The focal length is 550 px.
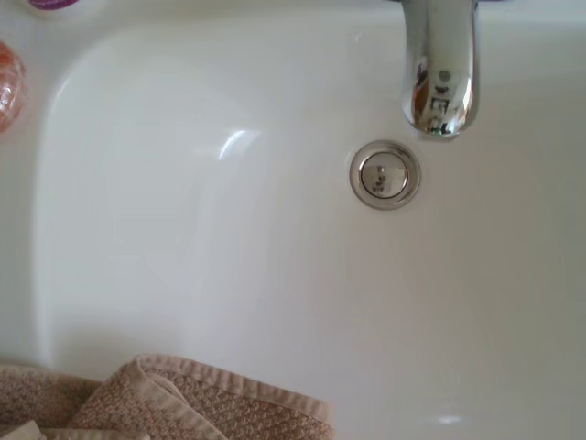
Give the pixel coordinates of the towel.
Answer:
[183,403]

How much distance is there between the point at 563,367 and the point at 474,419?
76 millimetres

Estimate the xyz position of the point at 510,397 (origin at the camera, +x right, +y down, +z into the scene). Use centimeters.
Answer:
(15.3, 12.7, 40.5)

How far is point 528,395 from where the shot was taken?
40.5 cm

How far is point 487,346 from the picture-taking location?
16.07 inches

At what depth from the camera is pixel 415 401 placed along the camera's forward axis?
15.92 inches

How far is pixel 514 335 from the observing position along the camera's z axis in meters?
0.409

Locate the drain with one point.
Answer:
[385,175]

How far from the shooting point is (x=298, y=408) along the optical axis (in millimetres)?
277

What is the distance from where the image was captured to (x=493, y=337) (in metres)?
0.409

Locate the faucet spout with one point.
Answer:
(439,68)

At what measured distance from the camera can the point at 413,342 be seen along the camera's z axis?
1.349ft

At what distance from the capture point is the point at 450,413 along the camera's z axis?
15.86 inches

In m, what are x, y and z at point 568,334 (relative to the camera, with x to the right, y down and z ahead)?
(0.197, 0.082, 0.408)
